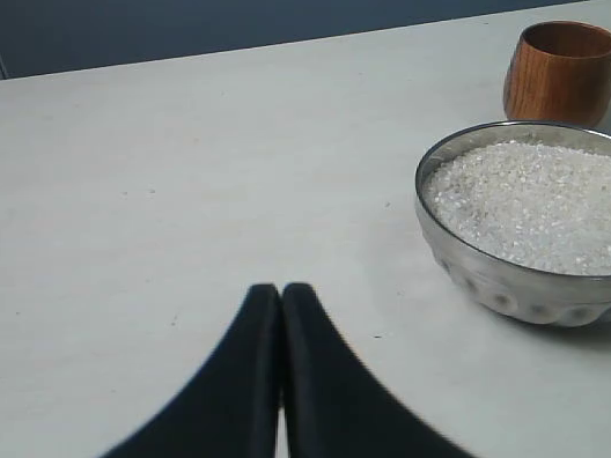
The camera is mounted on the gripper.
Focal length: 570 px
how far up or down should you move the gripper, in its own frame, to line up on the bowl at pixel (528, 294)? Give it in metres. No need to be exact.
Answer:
down by 0.08 metres
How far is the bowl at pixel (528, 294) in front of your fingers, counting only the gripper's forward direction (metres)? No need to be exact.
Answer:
approx. 0.13 metres
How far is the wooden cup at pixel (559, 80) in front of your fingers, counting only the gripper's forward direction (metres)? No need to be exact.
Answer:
approx. 0.31 metres
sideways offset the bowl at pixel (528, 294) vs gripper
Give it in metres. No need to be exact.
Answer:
right by 0.12 metres
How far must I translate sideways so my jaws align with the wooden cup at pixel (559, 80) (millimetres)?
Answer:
right by 203 millimetres
